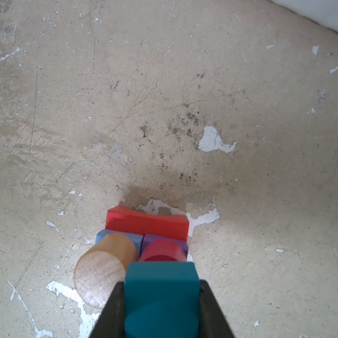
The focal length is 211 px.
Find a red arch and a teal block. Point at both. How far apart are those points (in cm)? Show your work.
Red arch: pixel (147, 222), depth: about 15.0 cm
Teal block: pixel (161, 307), depth: about 8.5 cm
Offset across the image: about 2.0 cm
Depth offset = 15.0 - 8.5 = 6.5 cm
Total distance = sqrt(offset across the image^2 + depth offset^2) = sqrt(2.0^2 + 6.5^2) = 6.8 cm
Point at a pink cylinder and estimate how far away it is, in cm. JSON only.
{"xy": [161, 250], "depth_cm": 11.7}
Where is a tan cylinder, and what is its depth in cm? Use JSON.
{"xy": [105, 268], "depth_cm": 10.7}
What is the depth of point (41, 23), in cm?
19.1
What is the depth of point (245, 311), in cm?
17.5
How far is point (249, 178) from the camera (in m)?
0.177
